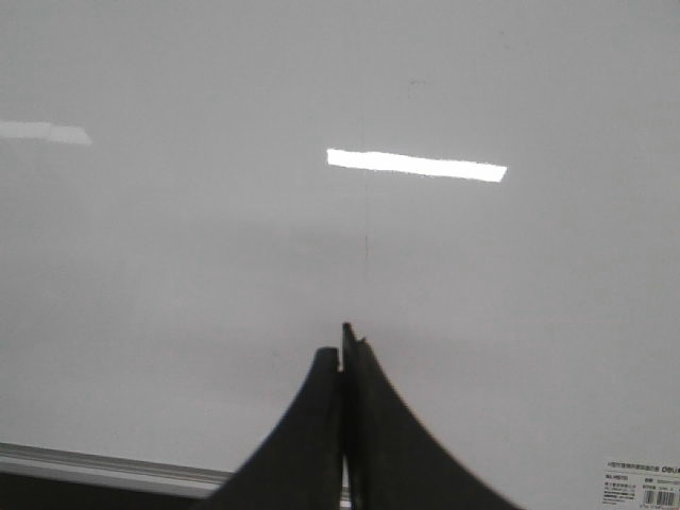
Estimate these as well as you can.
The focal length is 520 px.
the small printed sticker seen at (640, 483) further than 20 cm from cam yes
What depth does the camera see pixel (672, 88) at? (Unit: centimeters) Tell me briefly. Roughly 29.0 cm.
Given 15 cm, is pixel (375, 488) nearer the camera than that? yes
